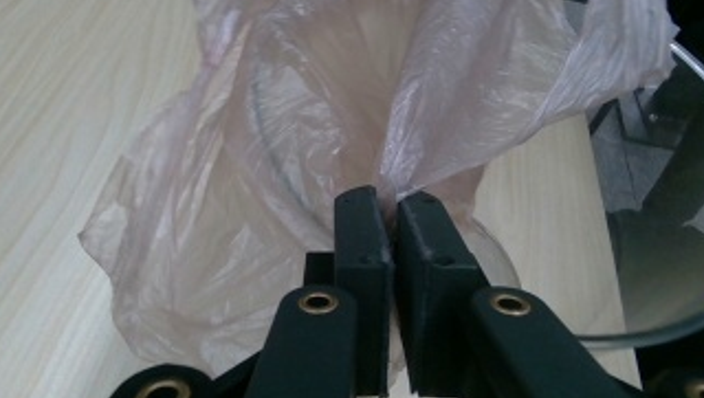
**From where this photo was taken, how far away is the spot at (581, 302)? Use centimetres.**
Looks like 29.5 cm.

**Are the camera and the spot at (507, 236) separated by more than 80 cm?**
No.

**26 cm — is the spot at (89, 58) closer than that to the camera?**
No.

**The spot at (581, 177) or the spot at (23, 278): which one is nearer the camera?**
It's the spot at (23, 278).

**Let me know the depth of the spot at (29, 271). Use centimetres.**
Close to 26.7 cm.

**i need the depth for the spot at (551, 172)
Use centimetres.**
The depth is 35.1 cm.

